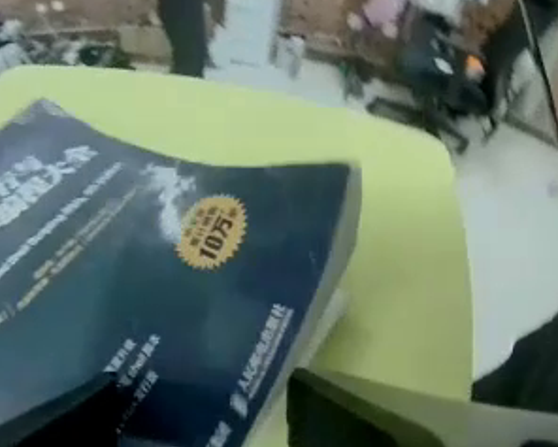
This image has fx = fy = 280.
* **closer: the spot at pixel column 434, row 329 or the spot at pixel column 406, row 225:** The spot at pixel column 434, row 329
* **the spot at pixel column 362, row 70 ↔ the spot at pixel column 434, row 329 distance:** 192 cm
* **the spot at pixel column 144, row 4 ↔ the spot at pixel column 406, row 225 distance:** 273 cm
